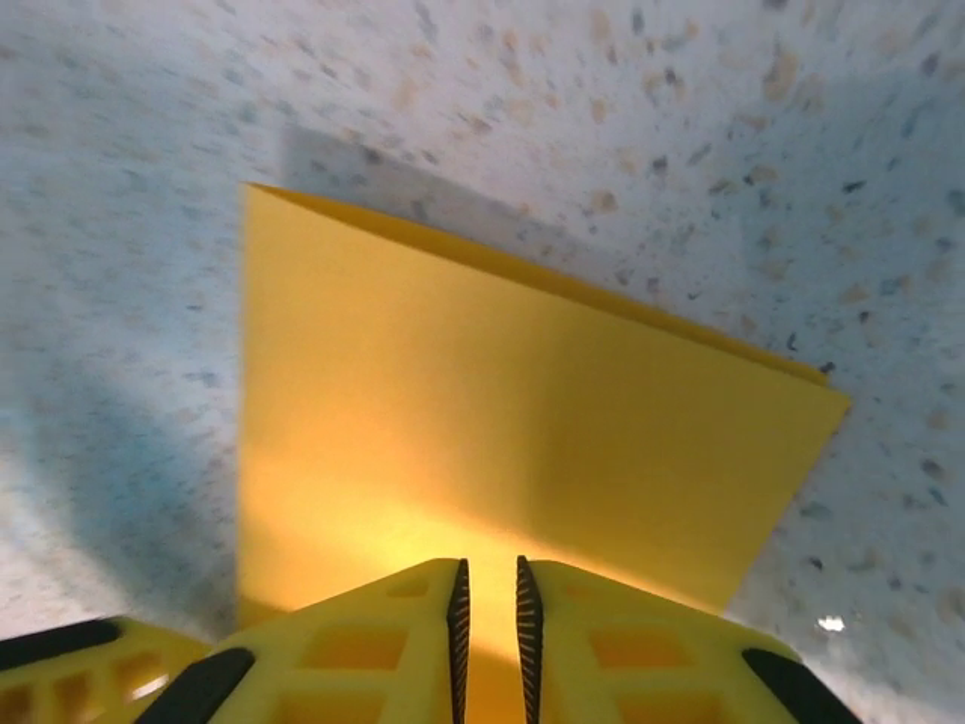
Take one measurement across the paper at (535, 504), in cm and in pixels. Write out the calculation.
True span ~ 9.5 cm
Edge pixels: (245, 395), (738, 581)
Span in pixels = sqrt((738 - 245)**2 + (581 - 395)**2) = 527 px
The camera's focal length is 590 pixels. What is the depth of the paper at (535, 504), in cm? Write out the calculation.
Depth = focal length * true span / span in pixels = 590 * 9.5 / 527 = 10.6 cm
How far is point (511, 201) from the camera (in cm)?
9.1
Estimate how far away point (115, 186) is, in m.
0.131
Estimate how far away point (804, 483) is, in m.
0.082
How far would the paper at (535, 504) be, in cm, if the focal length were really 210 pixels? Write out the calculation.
Depth = focal length * true span / span in pixels = 210 * 9.5 / 527 = 3.8 cm
